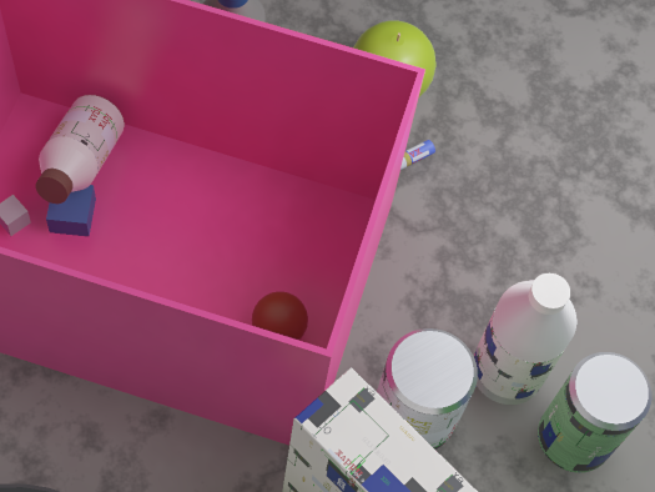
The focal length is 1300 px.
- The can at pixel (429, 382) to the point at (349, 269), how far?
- ~19 cm
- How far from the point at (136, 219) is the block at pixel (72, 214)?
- ~6 cm
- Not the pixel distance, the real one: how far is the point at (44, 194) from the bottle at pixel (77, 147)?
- ~5 cm
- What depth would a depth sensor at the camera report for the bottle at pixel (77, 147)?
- ~115 cm
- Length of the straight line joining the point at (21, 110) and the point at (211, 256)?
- ~24 cm
